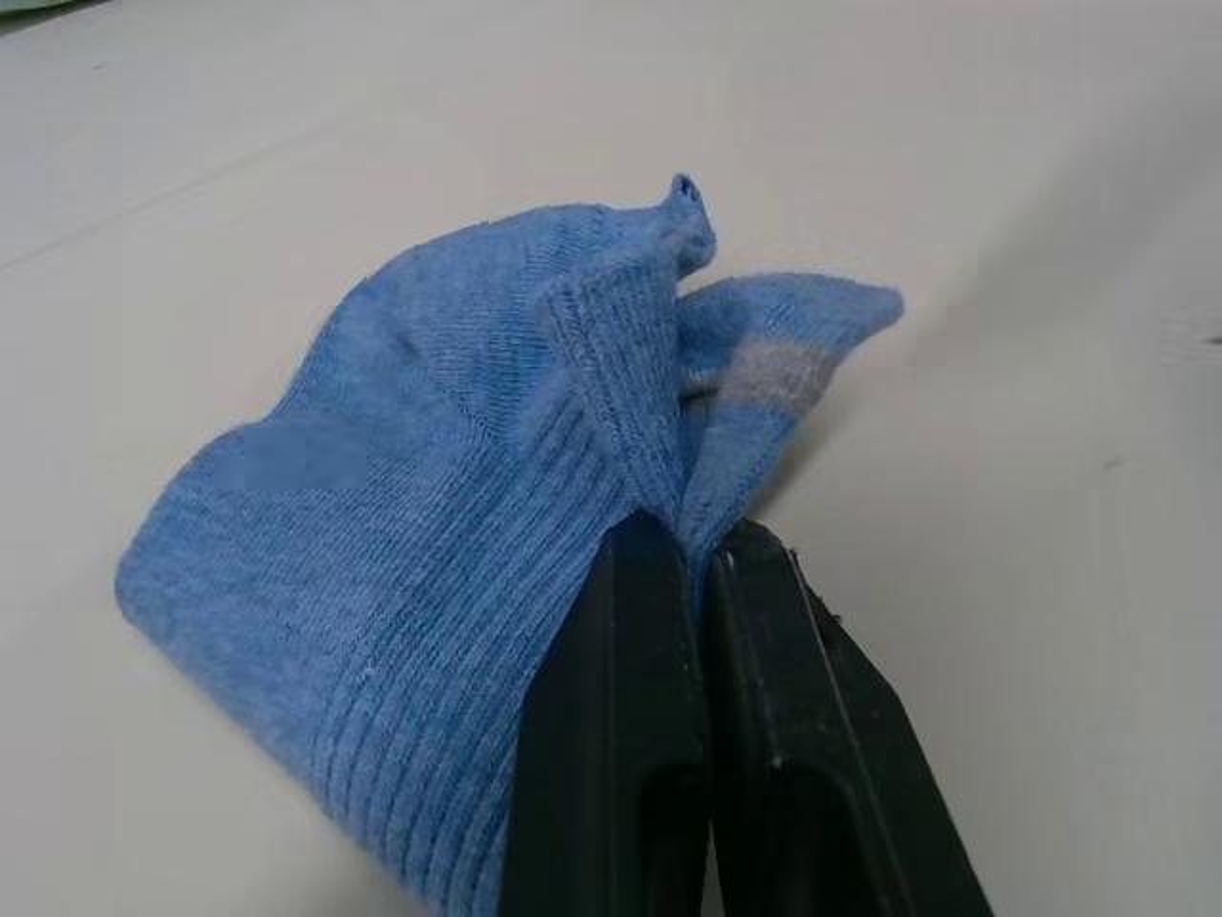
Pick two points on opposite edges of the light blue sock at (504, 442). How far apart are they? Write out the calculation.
Physical size ≈ 11.3 cm
Edge pixels: (286, 765), (685, 177)
Apparent size = √((685 - 286)² + (765 - 177)²) = 711 px
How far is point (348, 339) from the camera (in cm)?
13.2
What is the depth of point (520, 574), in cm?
9.6
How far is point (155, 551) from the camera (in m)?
0.110
